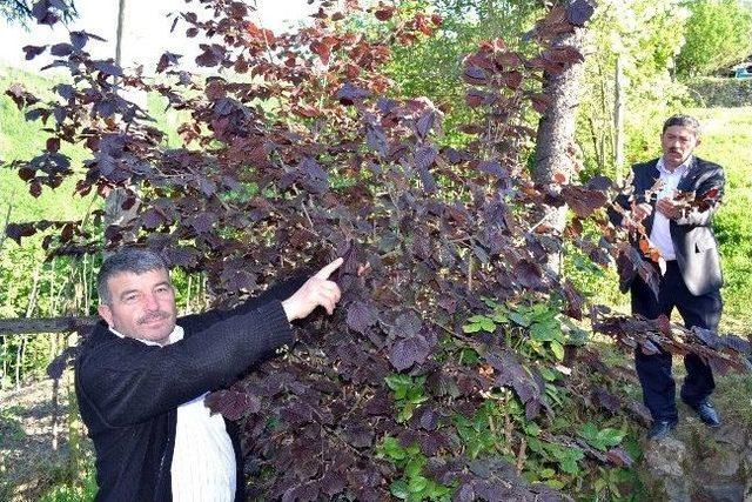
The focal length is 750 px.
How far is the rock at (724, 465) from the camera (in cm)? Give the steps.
Edge pixels: (702, 465), (741, 465)
Real size: about 21.6 cm
Size in pixels = 741 - 702 = 39 px
Depth = focal length * real size / size in pixels = 750 * 21.6 / 39 = 415.4 cm
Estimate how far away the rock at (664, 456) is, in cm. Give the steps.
Edge pixels: (643, 456), (685, 456)
Real size: about 22.6 cm
Size in pixels = 685 - 643 = 42 px
Depth = focal length * real size / size in pixels = 750 * 22.6 / 42 = 403.6 cm
